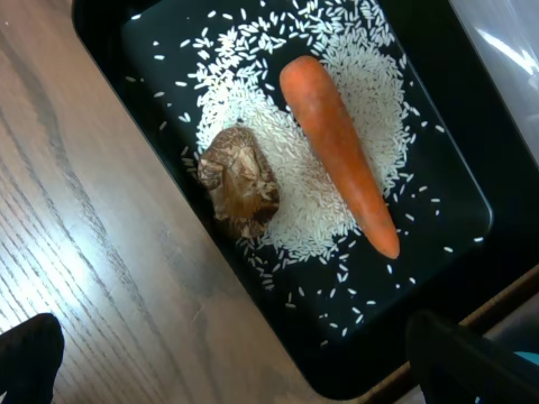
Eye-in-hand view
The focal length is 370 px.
What vertical jog, in the gripper's own frame, puts the fingertips in line with the carrot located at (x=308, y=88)?
1) down 39 mm 2) up 39 mm

2

How far forward is the carrot, measured from the fingertips along where the gripper points?
1) 145 mm 2) 84 mm

1

How much more forward travel do the fingers need to be level with the black tray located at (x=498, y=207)?
1) 72 mm 2) 155 mm 3) 333 mm 4) 34 mm

2

How much left-right adjustment before the fingers are lined up with the carrot?
1) right 42 mm 2) left 42 mm

1

Side of the black tray with respect to the end effector: left or right?
1) left 2) right

2

